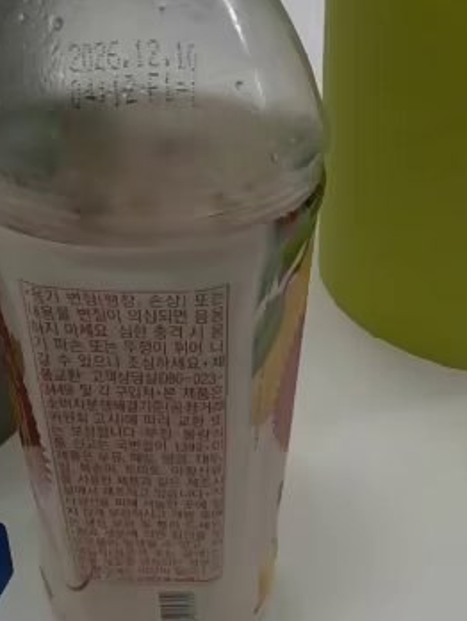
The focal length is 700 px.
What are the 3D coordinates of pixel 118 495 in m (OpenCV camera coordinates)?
(-0.024, 0.039, 0.147)

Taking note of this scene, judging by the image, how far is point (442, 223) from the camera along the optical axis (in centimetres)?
26.7

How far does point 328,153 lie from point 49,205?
0.729 ft

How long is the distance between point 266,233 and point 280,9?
0.039m

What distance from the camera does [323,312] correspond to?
0.337m

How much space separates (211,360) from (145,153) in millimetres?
40

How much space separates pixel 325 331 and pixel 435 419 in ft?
0.226

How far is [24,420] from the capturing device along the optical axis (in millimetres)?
144

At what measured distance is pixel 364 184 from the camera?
28.7 centimetres

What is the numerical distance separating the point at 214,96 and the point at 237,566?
0.117m

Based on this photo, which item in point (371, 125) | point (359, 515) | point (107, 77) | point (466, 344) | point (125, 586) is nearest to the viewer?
point (107, 77)

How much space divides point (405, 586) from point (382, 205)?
0.483ft

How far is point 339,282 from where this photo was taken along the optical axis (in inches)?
13.16

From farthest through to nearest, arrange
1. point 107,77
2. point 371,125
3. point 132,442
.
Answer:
point 371,125 → point 132,442 → point 107,77

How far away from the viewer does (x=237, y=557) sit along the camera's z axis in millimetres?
170

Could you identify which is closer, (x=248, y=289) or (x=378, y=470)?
(x=248, y=289)

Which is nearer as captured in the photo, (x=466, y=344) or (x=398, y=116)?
(x=398, y=116)

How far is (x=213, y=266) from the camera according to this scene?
11.5 cm

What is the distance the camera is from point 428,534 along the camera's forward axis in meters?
0.233

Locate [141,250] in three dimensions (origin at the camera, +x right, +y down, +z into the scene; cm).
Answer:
(-1.4, -0.9, 11.1)

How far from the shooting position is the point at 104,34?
105mm

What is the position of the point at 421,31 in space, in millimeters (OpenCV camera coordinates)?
(63, -93, 233)

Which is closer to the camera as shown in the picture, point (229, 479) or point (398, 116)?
point (229, 479)
